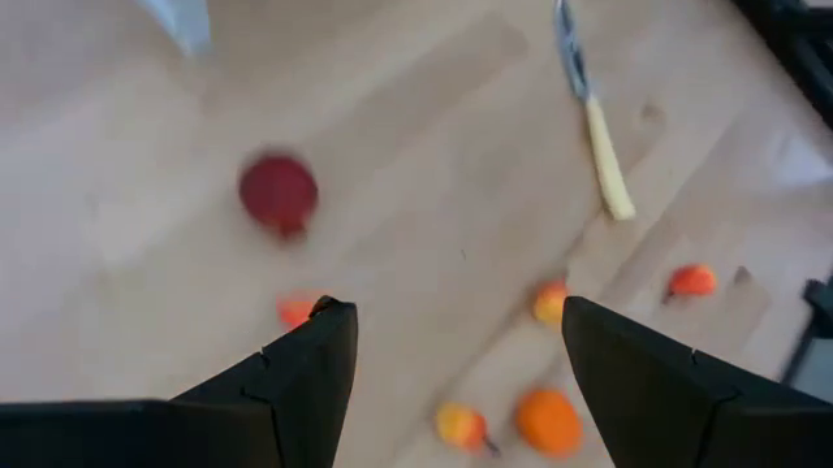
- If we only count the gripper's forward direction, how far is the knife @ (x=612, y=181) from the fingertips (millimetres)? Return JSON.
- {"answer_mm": 247}
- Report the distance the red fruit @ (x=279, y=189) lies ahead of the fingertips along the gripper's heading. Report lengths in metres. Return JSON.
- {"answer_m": 0.125}
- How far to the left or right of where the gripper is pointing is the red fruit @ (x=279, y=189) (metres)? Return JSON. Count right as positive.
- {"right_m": -0.086}
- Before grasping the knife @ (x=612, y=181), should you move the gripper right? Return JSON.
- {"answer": true}
